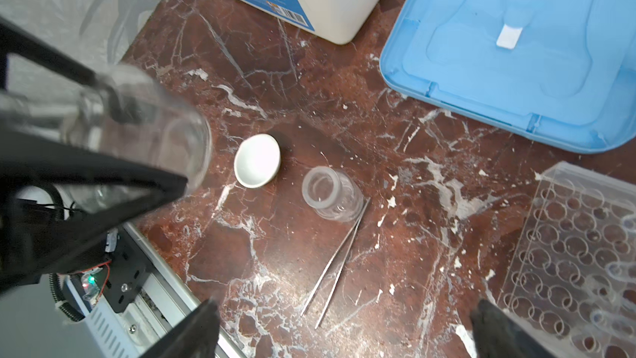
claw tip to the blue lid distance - 32.2 centimetres.
